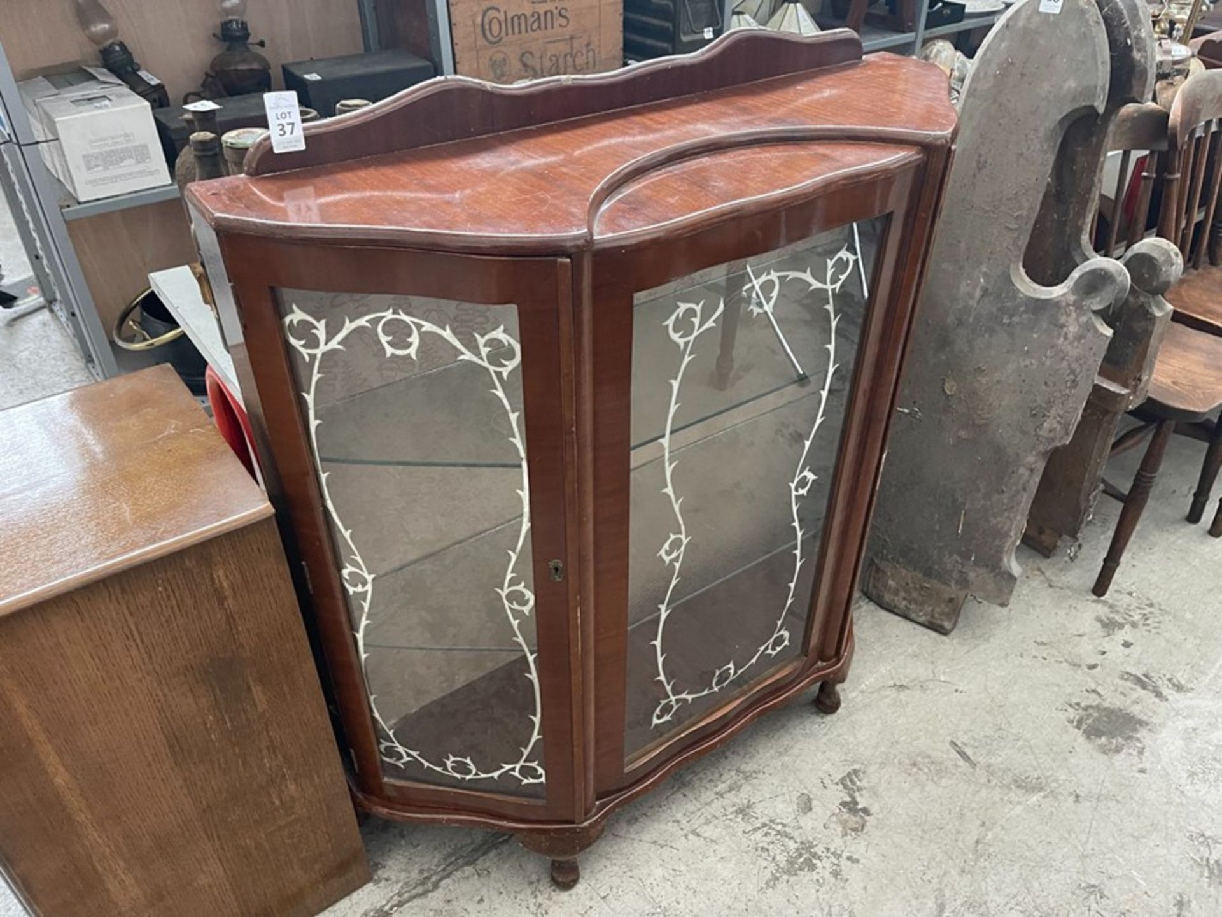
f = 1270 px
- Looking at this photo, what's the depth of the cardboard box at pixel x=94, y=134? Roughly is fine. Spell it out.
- Two hundred forty centimetres
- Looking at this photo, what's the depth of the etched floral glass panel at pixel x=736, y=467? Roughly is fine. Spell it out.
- One hundred eighty-seven centimetres
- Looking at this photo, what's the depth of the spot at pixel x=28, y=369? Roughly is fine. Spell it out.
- Three hundred thirty-one centimetres
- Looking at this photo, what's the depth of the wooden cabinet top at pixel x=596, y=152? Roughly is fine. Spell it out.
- One hundred sixty-one centimetres
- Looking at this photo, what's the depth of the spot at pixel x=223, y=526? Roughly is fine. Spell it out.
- One hundred fifty-nine centimetres
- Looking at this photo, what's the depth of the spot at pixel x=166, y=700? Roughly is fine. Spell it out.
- One hundred sixty-six centimetres
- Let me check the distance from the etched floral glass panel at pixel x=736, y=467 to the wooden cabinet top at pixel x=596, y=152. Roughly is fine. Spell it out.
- Fifty-two centimetres
